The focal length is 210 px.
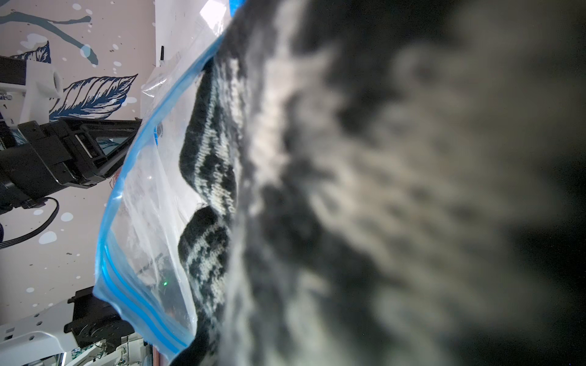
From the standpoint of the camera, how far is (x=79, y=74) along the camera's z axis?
51.9cm

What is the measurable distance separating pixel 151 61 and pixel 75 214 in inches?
17.90

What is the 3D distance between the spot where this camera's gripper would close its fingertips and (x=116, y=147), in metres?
0.295

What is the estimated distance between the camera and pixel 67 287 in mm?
585

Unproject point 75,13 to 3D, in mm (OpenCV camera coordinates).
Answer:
(-524, -375, 494)

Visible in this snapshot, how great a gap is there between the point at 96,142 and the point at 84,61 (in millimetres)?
468

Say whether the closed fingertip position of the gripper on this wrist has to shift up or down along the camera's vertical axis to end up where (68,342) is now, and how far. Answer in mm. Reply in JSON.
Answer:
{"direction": "down", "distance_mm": 181}

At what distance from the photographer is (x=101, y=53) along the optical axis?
21.05 inches

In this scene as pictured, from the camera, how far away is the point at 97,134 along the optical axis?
0.249 m

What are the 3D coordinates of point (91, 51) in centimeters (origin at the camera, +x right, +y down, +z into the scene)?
(-51.6, -30.9, 52.3)

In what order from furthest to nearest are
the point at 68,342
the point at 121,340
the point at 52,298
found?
the point at 52,298, the point at 121,340, the point at 68,342

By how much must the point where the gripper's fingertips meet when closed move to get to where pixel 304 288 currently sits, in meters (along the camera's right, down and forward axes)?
(0.002, -0.024, -0.041)

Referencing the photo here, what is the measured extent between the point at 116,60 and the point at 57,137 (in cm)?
48.5

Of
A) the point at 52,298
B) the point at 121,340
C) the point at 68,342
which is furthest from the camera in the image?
the point at 52,298

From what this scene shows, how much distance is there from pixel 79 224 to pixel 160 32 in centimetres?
53.3

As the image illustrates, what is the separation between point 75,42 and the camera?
503 mm

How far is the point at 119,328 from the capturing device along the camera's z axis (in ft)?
1.175

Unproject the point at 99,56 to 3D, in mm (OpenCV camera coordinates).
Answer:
(-505, -303, 534)

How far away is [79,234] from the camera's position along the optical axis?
0.577m

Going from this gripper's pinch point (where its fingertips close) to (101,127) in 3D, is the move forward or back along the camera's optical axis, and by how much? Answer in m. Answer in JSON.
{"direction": "forward", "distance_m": 0.154}

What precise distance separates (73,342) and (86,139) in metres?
0.310

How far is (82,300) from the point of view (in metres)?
0.352

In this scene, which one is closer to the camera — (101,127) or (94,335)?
(101,127)

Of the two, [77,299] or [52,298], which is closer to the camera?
[77,299]

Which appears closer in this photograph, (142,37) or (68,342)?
(68,342)

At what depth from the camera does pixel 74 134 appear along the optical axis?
0.229 m

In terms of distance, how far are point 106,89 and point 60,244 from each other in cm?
41.3
